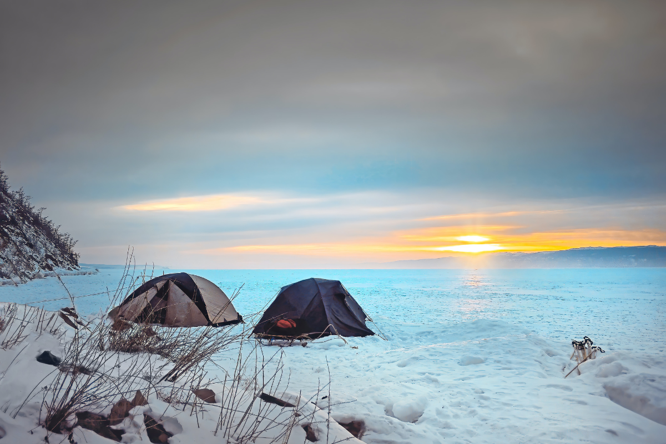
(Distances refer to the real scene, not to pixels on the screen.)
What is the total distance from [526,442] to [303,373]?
14.7 feet

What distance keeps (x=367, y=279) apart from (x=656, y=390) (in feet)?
222

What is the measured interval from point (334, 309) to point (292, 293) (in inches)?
54.1

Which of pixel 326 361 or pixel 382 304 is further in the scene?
pixel 382 304

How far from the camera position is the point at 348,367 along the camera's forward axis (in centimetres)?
838

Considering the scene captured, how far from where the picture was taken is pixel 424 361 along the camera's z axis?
28.3 feet

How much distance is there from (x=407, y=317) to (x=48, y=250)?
95.8ft

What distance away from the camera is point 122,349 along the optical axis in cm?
483

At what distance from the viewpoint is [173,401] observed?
3.43m

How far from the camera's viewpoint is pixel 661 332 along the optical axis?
16312mm

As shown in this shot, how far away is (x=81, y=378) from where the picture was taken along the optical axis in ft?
9.50

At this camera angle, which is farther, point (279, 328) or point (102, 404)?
point (279, 328)

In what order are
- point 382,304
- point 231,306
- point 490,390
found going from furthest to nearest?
point 382,304 → point 231,306 → point 490,390

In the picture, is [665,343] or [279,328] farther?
[665,343]

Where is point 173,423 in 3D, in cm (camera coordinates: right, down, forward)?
(-132, 167, 312)

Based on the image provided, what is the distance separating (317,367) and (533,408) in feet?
14.1

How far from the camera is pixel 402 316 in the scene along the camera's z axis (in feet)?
62.7

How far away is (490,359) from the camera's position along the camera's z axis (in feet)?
27.9

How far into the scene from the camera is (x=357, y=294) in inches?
1371

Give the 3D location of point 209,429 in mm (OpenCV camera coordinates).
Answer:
(-1058, 1781, 3225)

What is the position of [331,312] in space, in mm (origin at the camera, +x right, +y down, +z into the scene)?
(-42, 2713, 11320)

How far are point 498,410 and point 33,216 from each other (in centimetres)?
3555

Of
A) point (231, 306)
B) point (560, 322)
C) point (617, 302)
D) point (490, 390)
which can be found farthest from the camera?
point (617, 302)
